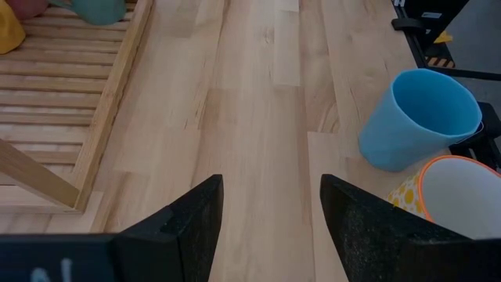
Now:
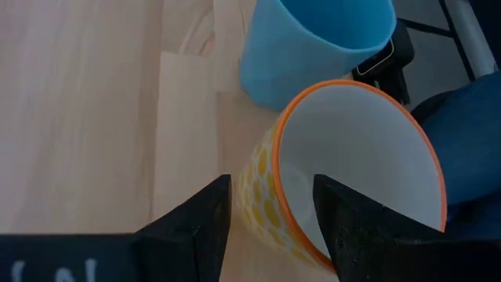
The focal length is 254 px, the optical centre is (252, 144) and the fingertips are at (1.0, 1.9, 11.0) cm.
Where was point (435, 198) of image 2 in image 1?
out of view
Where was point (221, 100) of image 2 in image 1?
[348, 164]
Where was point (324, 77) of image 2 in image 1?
[429, 151]
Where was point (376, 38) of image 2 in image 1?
[467, 126]
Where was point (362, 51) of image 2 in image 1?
[457, 136]
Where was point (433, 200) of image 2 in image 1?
out of view
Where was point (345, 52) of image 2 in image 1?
[445, 138]
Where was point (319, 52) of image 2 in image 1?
[426, 138]
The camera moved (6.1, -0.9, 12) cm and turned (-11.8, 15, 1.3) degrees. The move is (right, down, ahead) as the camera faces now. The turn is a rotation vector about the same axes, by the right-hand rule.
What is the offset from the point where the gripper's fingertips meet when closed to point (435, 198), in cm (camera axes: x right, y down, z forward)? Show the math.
Same point in image 1: out of view, so can't triangulate
Depth by eye ≈ 11.9 cm
Right of the camera = (x - centre x) × depth / focal length = (435 - 252) × 11.9 / 254 = 8.6 cm
Down from the camera = (y - centre y) × depth / focal length = (198 - 144) × 11.9 / 254 = 2.5 cm
From the fingertips = (right, down, depth) - fingertips = (8.6, 2.5, 11.9) - (1.0, 1.9, 11.0) = (7.6, 0.6, 0.9) cm
Between the fingers? no
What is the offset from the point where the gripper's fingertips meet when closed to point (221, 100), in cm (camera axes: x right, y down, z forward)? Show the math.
Same point in image 1: (348, 164)
Lens distortion: small
Corrected for the turn = (348, 164) rotated by (11.8, -15, -1.3) degrees = (277, 110)
Shift in x = 277 - 221 = 56 px
Pixels from centre = 277 - 252 = 25 px
Depth = (focal length × move right - pixels from centre × move ahead) / shift = (254 × 6.1 - 25 × 12) / 56 = (1549.4 - 300) / 56 = 1249.4 / 56 = 22.3 cm
Right of the camera = (x - centre x) × depth / focal length = (221 - 252) × 22.3 / 254 = -2.7 cm
Down from the camera = (y - centre y) × depth / focal length = (100 - 144) × 22.3 / 254 = -3.9 cm
From the fingertips = (right, down, depth) - fingertips = (-2.7, -3.9, 22.3) - (1.0, 1.9, 11.0) = (-3.7, -5.8, 11.3) cm
Between the fingers? no
